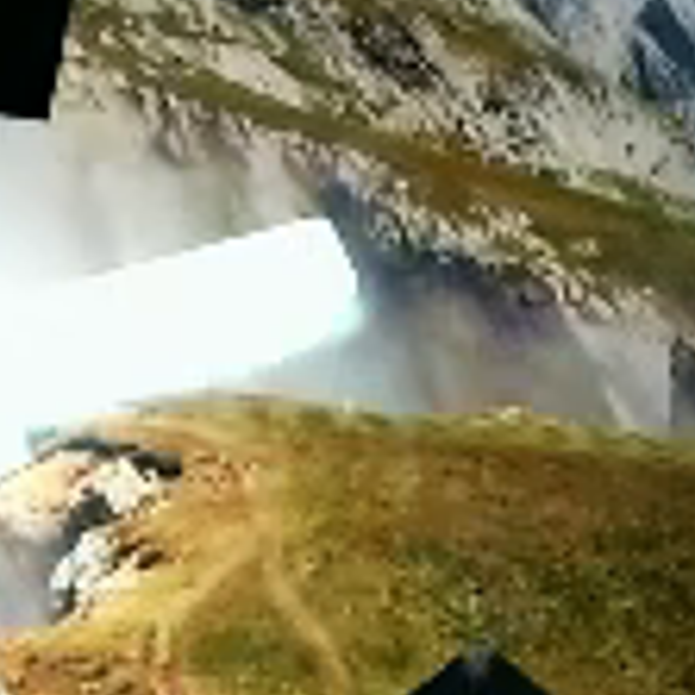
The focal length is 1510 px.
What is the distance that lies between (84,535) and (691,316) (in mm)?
304

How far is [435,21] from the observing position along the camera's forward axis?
0.73 m

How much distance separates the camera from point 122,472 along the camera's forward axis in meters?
0.58

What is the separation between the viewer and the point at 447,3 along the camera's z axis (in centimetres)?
73.4

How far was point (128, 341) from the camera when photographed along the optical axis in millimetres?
605

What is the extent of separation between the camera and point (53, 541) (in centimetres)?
55.6

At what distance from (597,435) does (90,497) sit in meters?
0.22

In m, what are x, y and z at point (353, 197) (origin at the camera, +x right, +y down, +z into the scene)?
(0.003, -0.065, 0.668)

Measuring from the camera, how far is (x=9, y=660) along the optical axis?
20.92 inches

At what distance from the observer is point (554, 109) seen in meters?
0.73

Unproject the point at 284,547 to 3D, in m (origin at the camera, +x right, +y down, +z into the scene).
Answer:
(-0.024, 0.078, 0.583)

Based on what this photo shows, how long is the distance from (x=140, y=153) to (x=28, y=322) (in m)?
0.10

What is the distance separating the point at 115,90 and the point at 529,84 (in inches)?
7.81

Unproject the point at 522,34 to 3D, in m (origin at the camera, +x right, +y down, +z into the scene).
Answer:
(0.085, -0.151, 0.740)

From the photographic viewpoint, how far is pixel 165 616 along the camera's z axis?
0.56 metres

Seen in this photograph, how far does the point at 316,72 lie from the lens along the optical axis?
692 millimetres

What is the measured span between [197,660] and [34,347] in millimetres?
138

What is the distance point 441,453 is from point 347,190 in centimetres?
12.6
